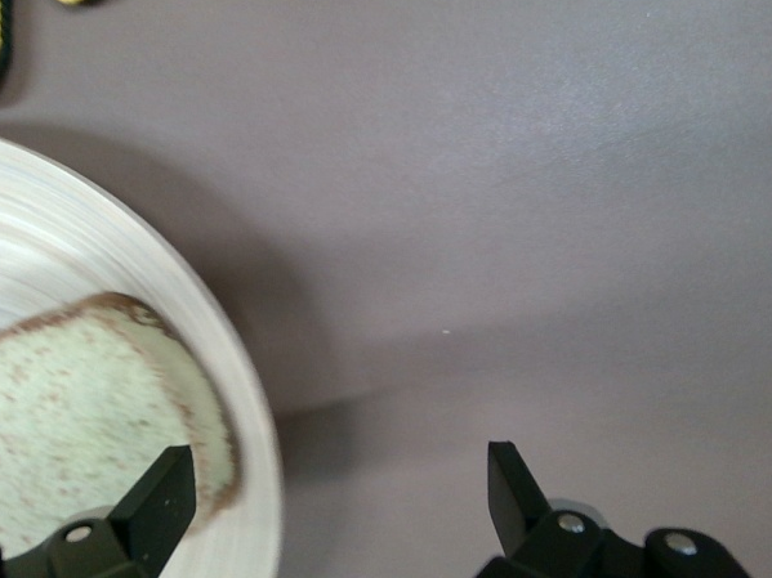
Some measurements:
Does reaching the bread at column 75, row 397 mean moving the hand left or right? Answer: Left.
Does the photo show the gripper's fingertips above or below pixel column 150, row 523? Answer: Above.
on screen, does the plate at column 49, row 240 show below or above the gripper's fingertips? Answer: Above.
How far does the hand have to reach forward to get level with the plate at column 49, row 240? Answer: 1.4 inches.
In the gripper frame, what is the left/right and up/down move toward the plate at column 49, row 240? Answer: Left: 4.5 inches; up: 2.7 inches.
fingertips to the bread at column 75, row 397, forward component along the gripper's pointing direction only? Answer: 1.0 inches.
